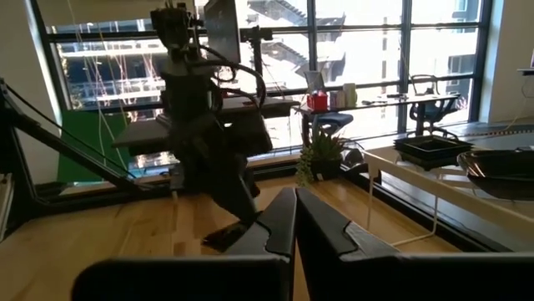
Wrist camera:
If the gripper fingers can only open to 20 centimeters, is the potted plant too wide to fit between them? -> No
To place the black plate @ (499, 170) at the potted plant, which direction across the image would it travel, left or right? -> Left
Is the black plate @ (499, 170) farther from the camera or closer to it than the potted plant? -> Closer
